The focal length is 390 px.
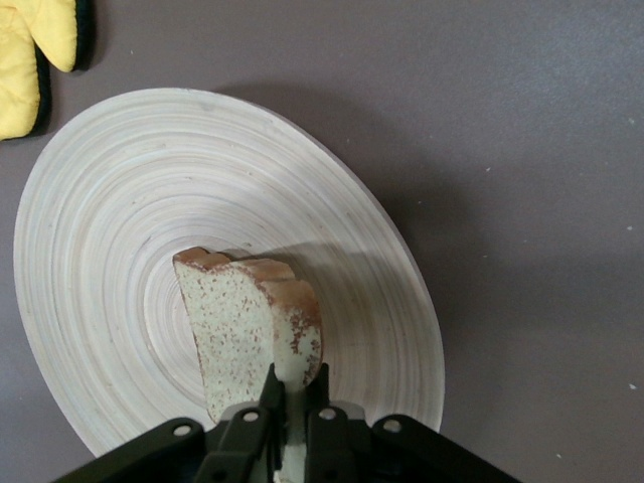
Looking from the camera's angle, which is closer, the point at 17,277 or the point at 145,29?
the point at 145,29

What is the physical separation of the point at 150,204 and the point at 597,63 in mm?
246

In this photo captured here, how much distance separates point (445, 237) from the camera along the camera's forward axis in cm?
20.8

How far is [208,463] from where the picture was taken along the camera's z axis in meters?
0.090

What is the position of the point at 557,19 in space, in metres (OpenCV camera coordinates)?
(0.102, -0.097, 0.168)

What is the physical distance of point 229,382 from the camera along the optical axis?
22.2 cm

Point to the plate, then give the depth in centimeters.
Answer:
[100,262], 27.2 centimeters

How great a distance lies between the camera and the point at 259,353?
18.5cm

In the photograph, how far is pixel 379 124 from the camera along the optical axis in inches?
8.12

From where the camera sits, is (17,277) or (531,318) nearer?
(531,318)

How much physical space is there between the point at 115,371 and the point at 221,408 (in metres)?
0.115

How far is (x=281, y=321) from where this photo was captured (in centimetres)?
13.7

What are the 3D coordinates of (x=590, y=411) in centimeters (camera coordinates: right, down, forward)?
(13.9, 8.8, 20.1)

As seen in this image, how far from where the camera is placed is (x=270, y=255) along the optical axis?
0.744ft

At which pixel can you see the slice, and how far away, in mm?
(243, 328), 194 mm

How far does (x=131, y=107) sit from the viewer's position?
0.207 metres

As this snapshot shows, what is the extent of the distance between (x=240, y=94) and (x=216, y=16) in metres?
0.045

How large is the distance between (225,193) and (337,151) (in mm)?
68

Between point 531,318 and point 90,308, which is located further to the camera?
point 90,308
